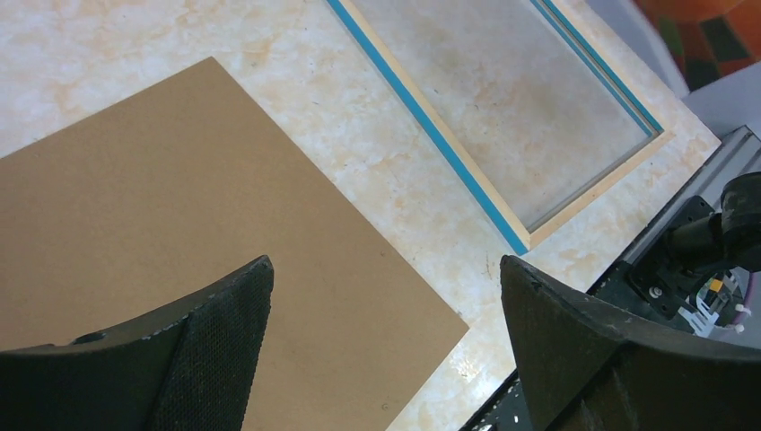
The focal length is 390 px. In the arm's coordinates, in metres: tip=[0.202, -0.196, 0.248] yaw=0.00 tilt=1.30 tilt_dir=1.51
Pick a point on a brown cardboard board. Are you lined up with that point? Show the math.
Brown cardboard board: at (170, 189)
Where the gripper would land, going straight down: (328, 338)
Error right in the image: about -0.161 m
Error up in the image: about 0.130 m
Image right, in the arm's axes = (cos(yaw), sin(yaw)) = (cos(0.00), sin(0.00)) = (1.000, 0.000)
Image up, in the arm's axes = (-sin(yaw), cos(yaw)) = (0.000, 1.000)
Move = error right * image right + error up * image up = -0.161 * (1.000, 0.000) + 0.130 * (0.000, 1.000) = (-0.161, 0.130) m
Goal = tip + move = (0.202, -0.196) + (-0.161, 0.130) = (0.041, -0.066) m
Length of the move = sqrt((-0.161)^2 + 0.130^2) = 0.207 m
Lined up (within 0.02 m)? 0.207 >= 0.02, so no
